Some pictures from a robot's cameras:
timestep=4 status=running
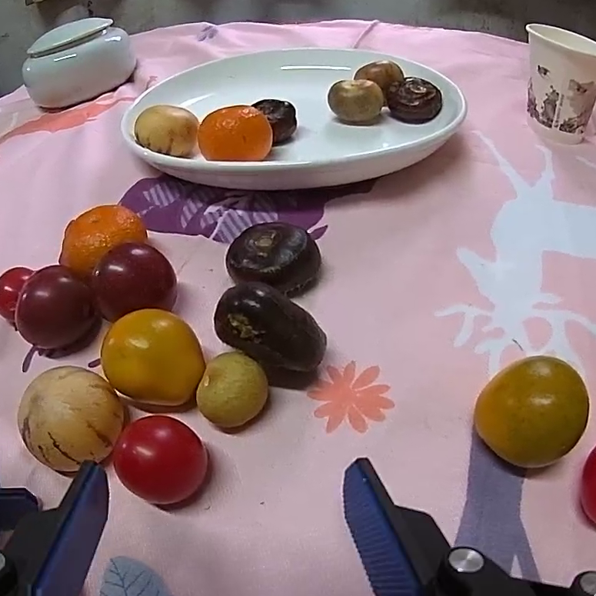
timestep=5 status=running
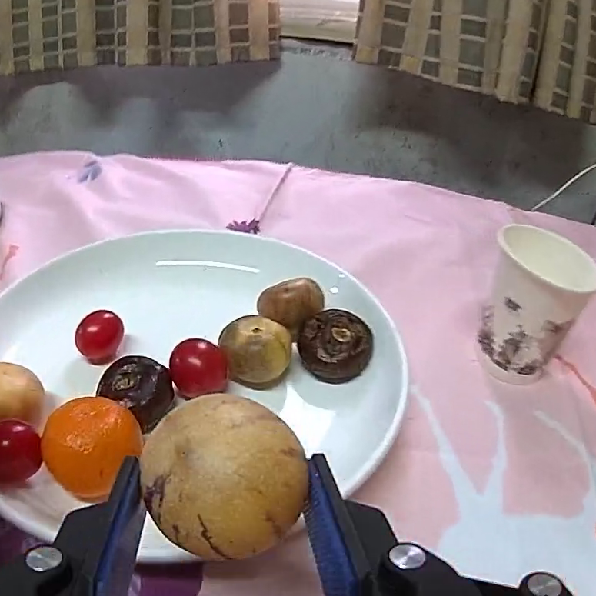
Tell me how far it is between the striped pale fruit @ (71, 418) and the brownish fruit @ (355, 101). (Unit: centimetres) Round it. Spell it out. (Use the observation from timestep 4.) Twenty-eight centimetres
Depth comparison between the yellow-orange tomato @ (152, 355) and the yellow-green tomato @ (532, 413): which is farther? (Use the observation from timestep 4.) The yellow-orange tomato
